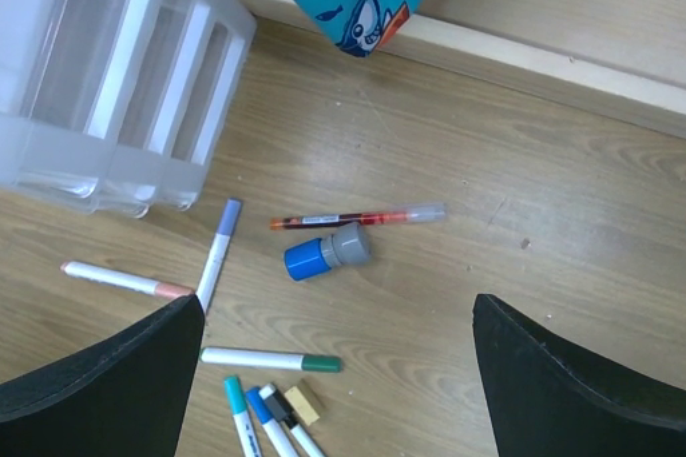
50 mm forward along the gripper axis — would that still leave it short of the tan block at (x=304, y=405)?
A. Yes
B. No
A

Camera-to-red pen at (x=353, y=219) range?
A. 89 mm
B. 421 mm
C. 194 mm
B

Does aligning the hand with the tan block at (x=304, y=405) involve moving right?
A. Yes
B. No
B

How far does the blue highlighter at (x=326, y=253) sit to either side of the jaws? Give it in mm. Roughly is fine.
left 15 mm

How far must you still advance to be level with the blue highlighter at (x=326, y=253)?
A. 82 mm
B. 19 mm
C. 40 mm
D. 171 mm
D

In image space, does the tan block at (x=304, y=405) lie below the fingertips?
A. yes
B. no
A

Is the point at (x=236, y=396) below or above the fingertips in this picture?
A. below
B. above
A

